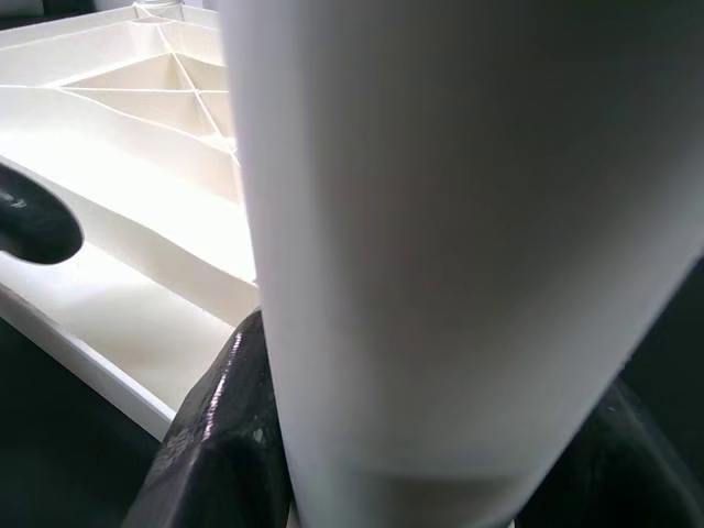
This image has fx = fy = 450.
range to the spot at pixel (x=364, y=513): 5.8 centimeters
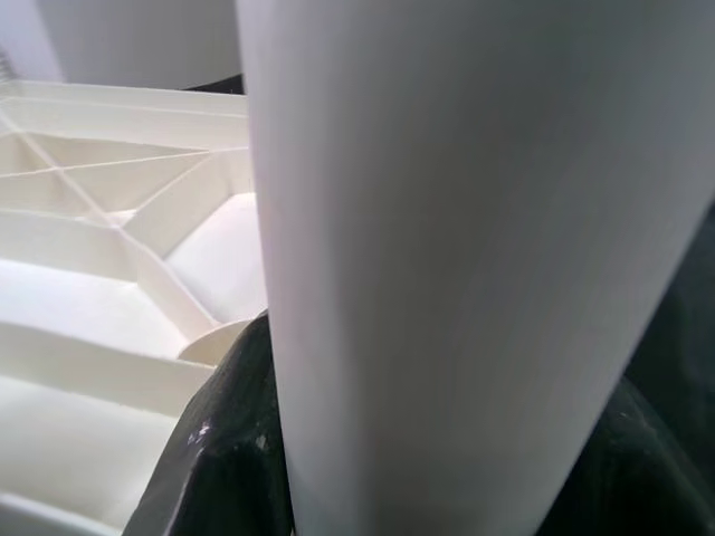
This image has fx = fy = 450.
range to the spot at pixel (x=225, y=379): 6.2 centimeters
